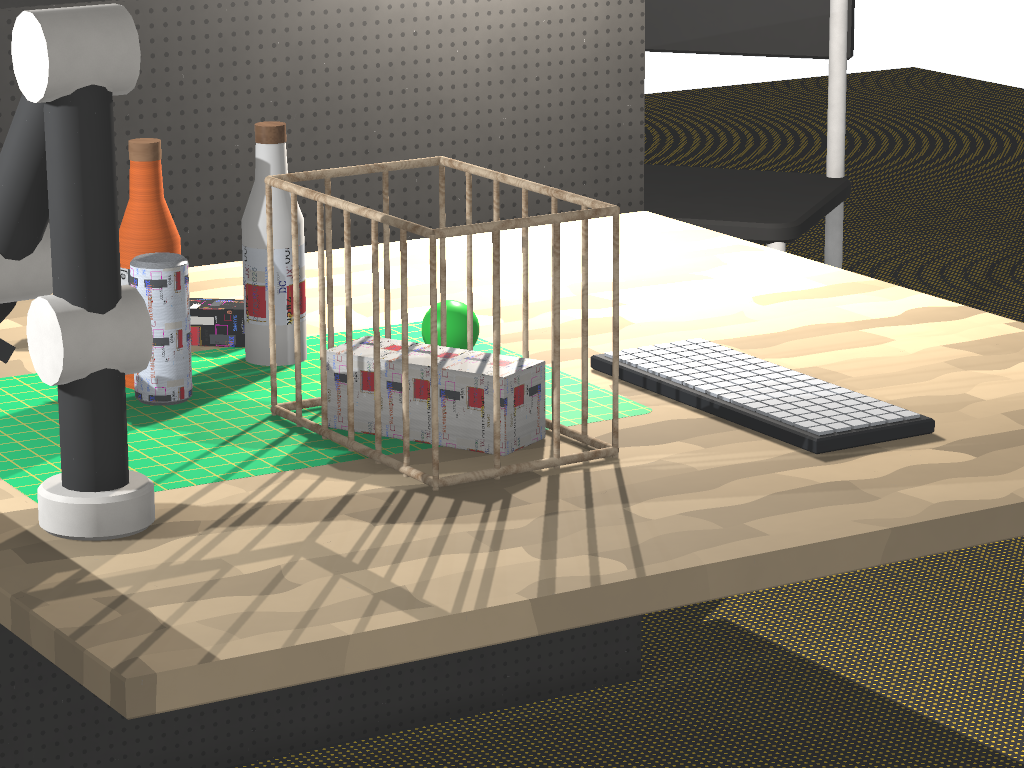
Estimate the real-world distance between the can at column 168, row 328 and the box at column 455, row 395. Give it in centimetres. -> 30 centimeters
Roughly how far is the keyboard at column 764, row 396 from the bottle at column 256, row 256 in the actual scene, in centimetres? -> 52 centimeters
Estimate how far the surface at column 195, row 288 lies from the surface at column 815, row 384 in the physical scene. Give it in centimetres. -> 79 centimeters
Work out how far the surface at column 866, row 423 is from the surface at column 844, row 739. Give it in centimetres. -> 106 centimeters
Depth to the keyboard at column 764, row 396, please. Give it in centimetres. -> 267 centimeters
what is distance of the bottle at column 256, row 256 to the camera
Give it in centimetres. -> 284 centimeters
